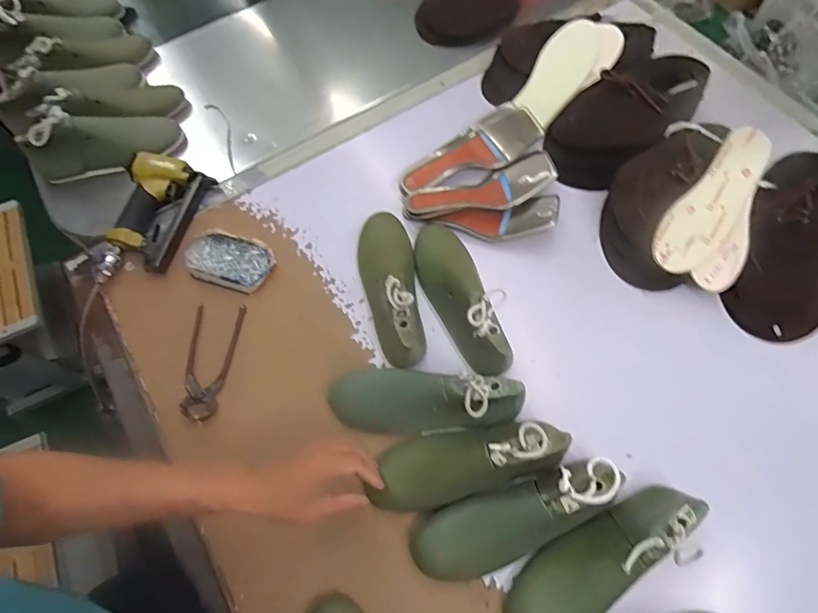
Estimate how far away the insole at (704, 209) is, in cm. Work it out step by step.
Edge pixels: (762, 131), (664, 270)
Real size parallel to the image plane ≈ 24.5 cm
Size in the image = sqrt((762 - 664)^2 + (270 - 131)^2) = 170 px
Focal length ≈ 460 px
Distance from the camera = focal length * real size / size in the image = 460 * 24.5 / 170 = 66.3 cm
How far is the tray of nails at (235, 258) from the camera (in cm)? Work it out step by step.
Edge pixels: (187, 248), (270, 272)
Real size parallel to the image plane ≈ 13.7 cm
Size in the image = sqrt((270 - 187)^2 + (272 - 248)^2) = 86 px
Distance from the camera = focal length * real size / size in the image = 460 * 13.7 / 86 = 73.3 cm
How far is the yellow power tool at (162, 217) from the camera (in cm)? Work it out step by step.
Edge pixels: (173, 158), (102, 283)
Real size parallel to the image plane ≈ 23.5 cm
Size in the image = sqrt((173 - 102)^2 + (283 - 158)^2) = 144 px
Distance from the camera = focal length * real size / size in the image = 460 * 23.5 / 144 = 75.1 cm
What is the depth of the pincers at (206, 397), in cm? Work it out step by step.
Edge pixels: (239, 307), (206, 420)
Real size parallel to the image plane ≈ 17.0 cm
Size in the image = sqrt((239 - 206)^2 + (420 - 307)^2) = 118 px
Distance from the camera = focal length * real size / size in the image = 460 * 17.0 / 118 = 66.3 cm
